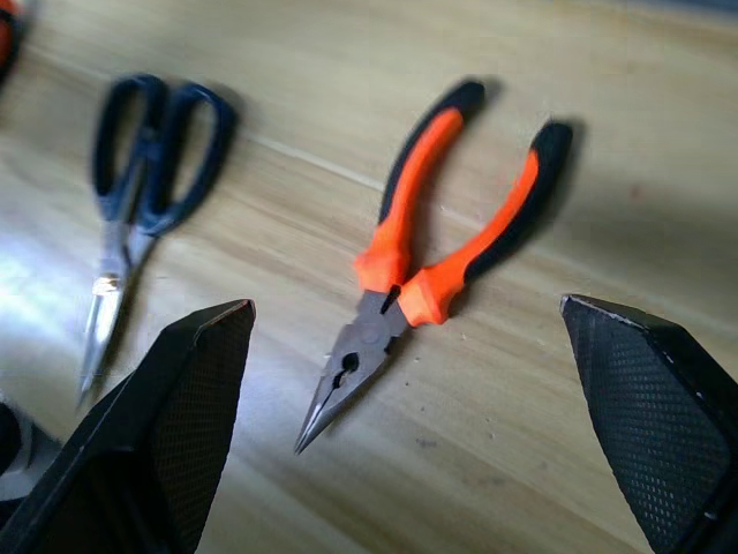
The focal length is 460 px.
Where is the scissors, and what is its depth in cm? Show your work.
Location: (140, 210)
Endpoints: (82, 368), (181, 86)
Span in pixels = √((181 − 82)² + (368 − 86)²) = 299 px
Real span ≈ 15.8 cm
Depth = focal length × real span ÷ span in pixels = 460 × 15.8 ÷ 299 = 24.3 cm
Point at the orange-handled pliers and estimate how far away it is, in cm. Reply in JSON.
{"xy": [396, 302], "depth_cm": 17.9}
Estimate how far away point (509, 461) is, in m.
0.168
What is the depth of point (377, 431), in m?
0.186
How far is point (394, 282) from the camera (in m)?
0.178
